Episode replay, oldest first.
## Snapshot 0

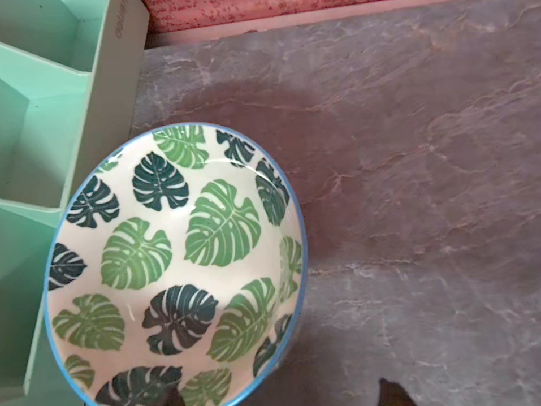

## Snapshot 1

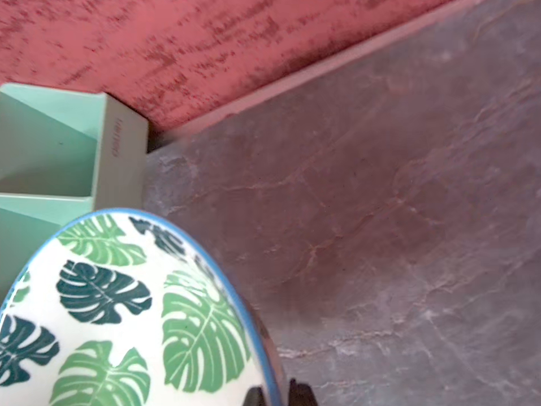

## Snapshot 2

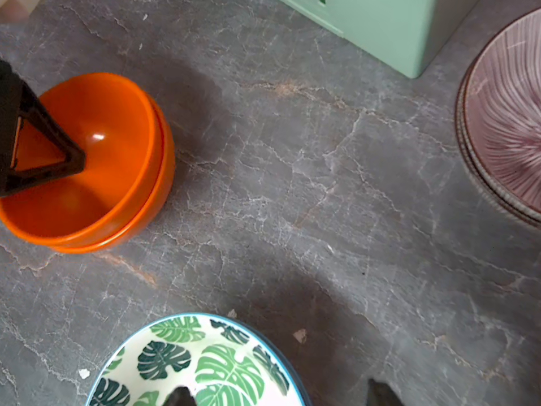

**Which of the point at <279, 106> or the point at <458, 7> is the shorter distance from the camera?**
The point at <458, 7> is in front.

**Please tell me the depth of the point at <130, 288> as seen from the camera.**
About 283 millimeters from the camera.

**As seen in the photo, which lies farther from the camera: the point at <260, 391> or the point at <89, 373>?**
Looks like the point at <89, 373>.

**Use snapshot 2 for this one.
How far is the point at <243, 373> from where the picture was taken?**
It's roughly 226 millimeters from the lens.

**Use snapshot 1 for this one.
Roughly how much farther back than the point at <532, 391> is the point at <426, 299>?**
Something like 28 millimeters.

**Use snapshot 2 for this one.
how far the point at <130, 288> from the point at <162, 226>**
That's roughly 48 millimeters.

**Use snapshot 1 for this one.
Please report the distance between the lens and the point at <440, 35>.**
The depth is 208 millimeters.

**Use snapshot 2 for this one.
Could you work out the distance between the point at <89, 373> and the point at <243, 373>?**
Around 124 millimeters.

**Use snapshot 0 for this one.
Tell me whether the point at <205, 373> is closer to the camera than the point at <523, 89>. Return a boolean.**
True

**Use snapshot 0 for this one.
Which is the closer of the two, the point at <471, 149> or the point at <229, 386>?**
The point at <229, 386> sits closer.

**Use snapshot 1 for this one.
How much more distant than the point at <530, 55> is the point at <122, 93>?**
Close to 117 millimeters.

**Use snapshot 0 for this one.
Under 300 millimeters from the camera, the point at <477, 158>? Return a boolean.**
True

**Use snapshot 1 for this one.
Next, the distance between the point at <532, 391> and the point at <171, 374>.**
It comes to 141 millimeters.

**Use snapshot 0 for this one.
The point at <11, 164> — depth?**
Roughly 238 millimeters from the viewpoint.

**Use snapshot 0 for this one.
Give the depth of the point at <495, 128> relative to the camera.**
Approximately 202 millimeters.

